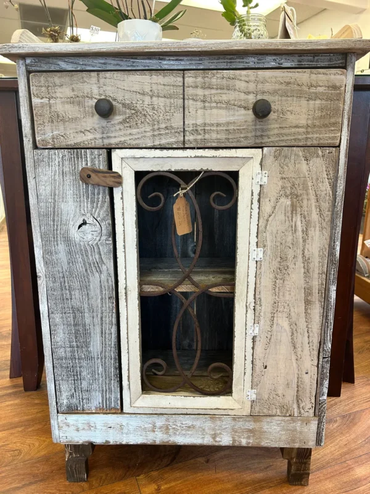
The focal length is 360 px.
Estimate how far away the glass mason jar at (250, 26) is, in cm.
95.0
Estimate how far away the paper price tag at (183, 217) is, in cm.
91.1
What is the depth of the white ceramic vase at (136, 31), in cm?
89.4
